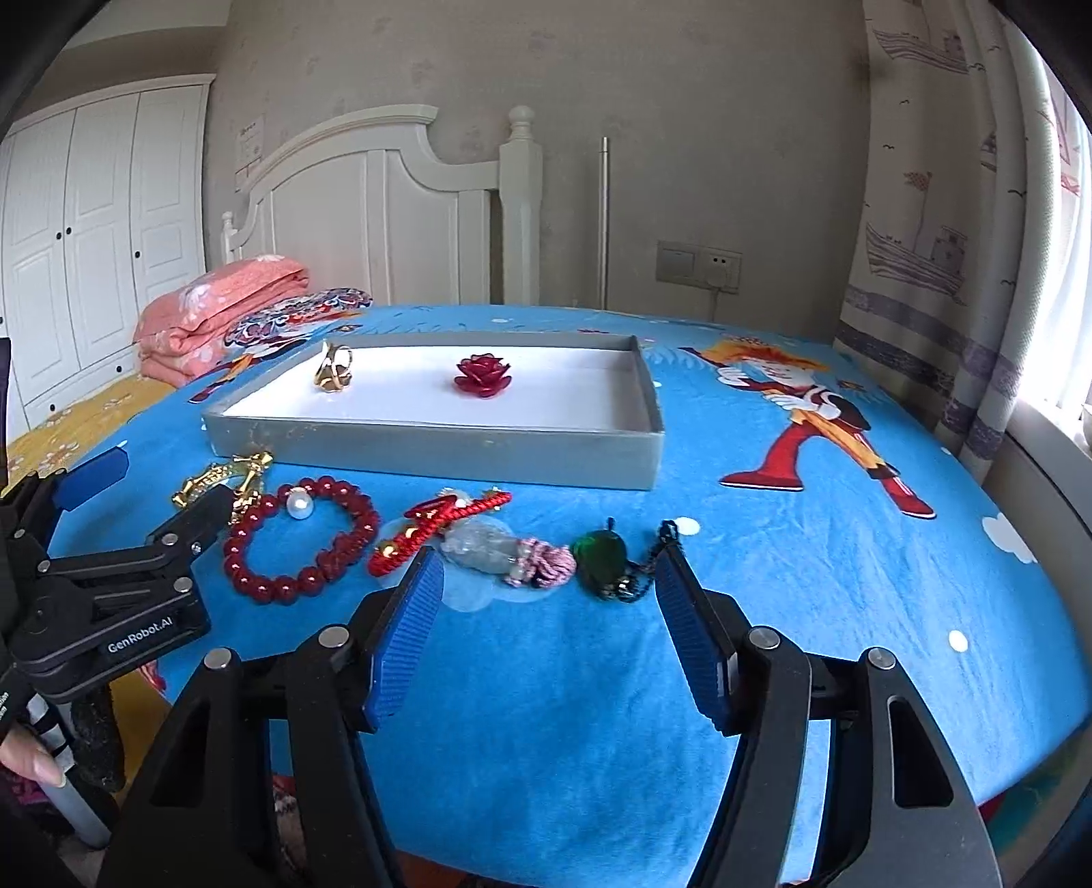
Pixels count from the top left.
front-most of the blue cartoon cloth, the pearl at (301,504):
the blue cartoon cloth
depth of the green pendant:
6 inches
